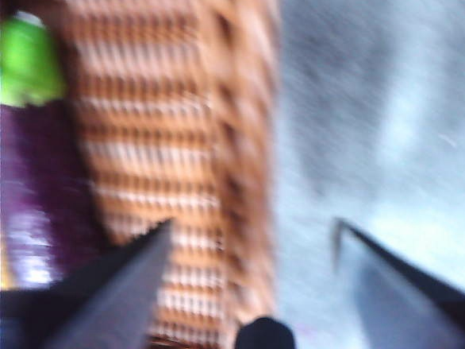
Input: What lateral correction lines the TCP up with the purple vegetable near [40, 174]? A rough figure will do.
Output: Left by 8 centimeters.
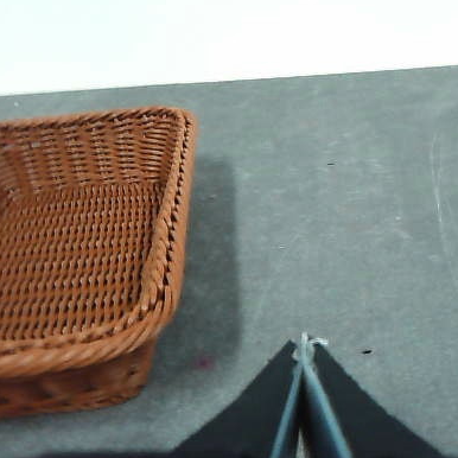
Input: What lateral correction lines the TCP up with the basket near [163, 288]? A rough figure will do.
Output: Left by 7 centimeters.
